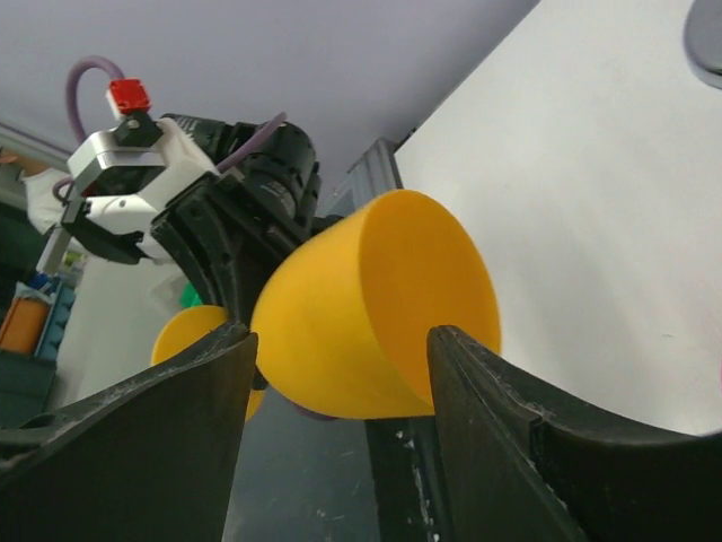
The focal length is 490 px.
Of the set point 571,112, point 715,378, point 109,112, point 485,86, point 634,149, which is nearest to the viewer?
point 715,378

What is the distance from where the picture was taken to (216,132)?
0.374 meters

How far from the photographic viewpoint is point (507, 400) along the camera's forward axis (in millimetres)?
83

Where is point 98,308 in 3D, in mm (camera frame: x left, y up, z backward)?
(1331, -192, -2424)

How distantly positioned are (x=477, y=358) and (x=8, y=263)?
331.7 cm

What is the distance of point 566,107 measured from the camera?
526 millimetres

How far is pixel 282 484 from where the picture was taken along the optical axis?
0.700 meters

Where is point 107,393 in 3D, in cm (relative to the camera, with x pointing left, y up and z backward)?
(4.5, -2.2, -8.4)

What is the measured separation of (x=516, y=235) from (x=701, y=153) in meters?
0.176

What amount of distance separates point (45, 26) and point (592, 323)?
0.732m

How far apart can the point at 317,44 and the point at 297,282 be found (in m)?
0.597

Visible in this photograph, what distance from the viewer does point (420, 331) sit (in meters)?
0.162

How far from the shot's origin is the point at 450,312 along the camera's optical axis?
17.6 cm

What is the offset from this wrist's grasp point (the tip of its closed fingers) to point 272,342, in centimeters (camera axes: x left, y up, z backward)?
(2.9, -1.1, -4.5)

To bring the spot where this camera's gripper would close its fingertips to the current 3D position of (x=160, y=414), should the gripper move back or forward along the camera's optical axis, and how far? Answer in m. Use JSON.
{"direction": "back", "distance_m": 0.070}

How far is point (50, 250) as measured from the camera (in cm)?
89.2

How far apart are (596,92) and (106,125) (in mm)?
665

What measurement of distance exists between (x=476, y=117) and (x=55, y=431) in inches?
25.59

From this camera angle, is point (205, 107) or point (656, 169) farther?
point (205, 107)

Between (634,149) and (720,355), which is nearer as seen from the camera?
(720,355)

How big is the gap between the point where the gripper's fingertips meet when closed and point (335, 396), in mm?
40

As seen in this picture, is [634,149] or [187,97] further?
[187,97]

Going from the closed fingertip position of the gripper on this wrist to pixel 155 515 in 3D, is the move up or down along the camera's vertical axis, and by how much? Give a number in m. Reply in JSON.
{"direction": "down", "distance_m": 0.021}

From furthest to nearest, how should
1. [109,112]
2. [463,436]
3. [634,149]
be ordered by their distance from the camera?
[109,112], [634,149], [463,436]

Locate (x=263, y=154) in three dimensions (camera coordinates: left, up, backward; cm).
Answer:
(7.3, 8.7, -36.0)

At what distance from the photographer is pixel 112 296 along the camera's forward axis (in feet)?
8.232

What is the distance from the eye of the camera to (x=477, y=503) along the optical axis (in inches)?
3.86
